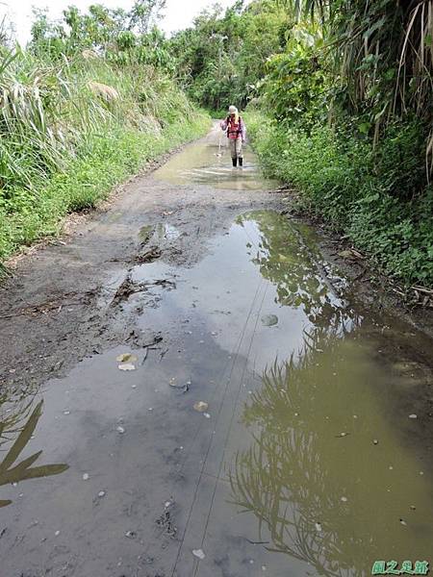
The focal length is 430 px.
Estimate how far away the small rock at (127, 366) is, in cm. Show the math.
Endpoints: (118, 366), (135, 366)
Actual span: about 12.4 cm
Apparent span = 135 - 118 = 17 px
Depth = focal length * actual span / apparent span = 430 * 12.4 / 17 = 313.6 cm
